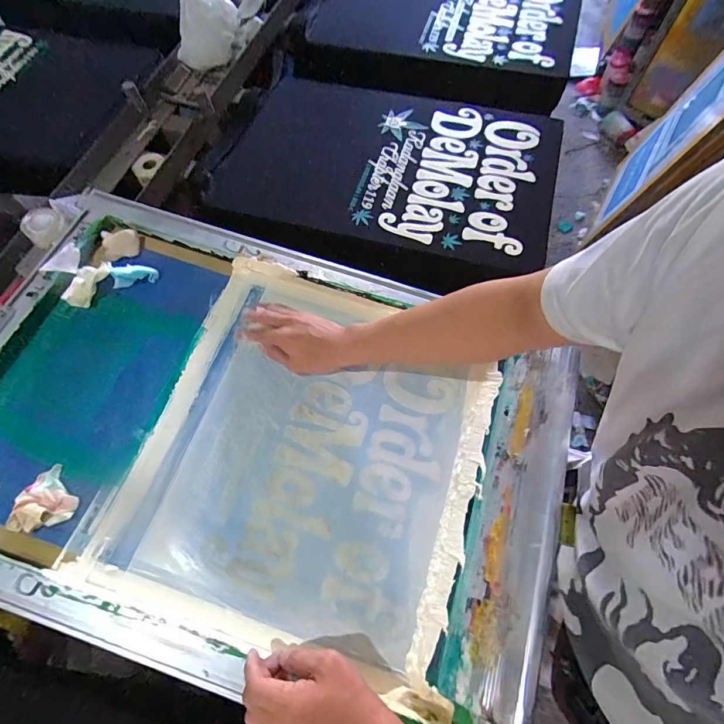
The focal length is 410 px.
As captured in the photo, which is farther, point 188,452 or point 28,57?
point 28,57

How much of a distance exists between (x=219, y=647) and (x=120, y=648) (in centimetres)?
10.1

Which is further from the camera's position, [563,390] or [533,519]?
[563,390]

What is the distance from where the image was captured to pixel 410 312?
1.571 ft

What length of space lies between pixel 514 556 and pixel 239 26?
116.5 centimetres

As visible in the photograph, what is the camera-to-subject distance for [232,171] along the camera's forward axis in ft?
2.638

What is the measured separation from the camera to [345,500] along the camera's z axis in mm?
514

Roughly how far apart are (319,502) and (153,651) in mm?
220

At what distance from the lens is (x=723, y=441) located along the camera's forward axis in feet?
0.773

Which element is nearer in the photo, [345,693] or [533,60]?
[345,693]

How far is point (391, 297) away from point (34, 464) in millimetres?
516

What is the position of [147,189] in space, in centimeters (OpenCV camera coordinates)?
(-42.2, -34.0, 81.5)

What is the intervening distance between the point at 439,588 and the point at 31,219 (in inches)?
33.72

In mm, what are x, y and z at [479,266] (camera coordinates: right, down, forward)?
(205, -167, 720)

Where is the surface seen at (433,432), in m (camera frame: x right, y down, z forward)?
(0.098, 0.096, 0.563)

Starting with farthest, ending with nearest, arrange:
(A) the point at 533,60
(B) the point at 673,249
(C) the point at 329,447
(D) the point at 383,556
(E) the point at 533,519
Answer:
(A) the point at 533,60 > (C) the point at 329,447 > (D) the point at 383,556 > (E) the point at 533,519 > (B) the point at 673,249

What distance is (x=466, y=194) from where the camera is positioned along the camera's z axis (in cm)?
77.2

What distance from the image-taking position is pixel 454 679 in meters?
0.414

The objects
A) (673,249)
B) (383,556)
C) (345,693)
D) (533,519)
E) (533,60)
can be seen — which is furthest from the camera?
(533,60)

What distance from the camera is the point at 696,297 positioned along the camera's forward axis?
0.772ft

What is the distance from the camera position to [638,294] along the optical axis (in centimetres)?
28.1

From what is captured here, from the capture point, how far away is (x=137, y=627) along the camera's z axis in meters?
0.431

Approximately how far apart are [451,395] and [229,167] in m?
0.614
